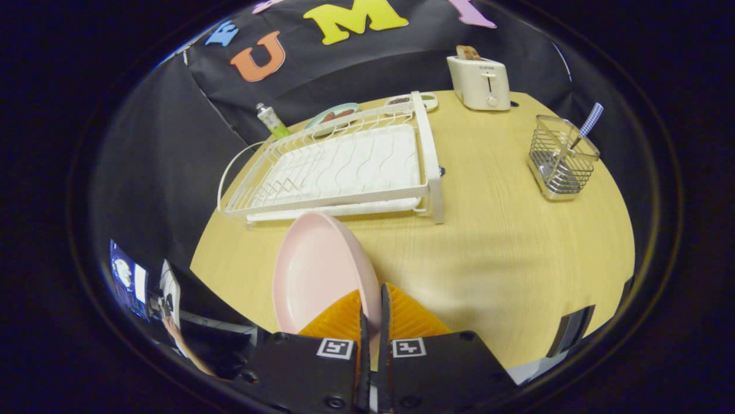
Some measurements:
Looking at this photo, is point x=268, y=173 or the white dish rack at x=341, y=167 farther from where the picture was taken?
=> point x=268, y=173
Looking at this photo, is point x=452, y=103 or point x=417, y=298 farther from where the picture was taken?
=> point x=452, y=103
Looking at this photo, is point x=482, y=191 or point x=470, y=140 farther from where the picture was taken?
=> point x=470, y=140
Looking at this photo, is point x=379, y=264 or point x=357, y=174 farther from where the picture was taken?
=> point x=357, y=174
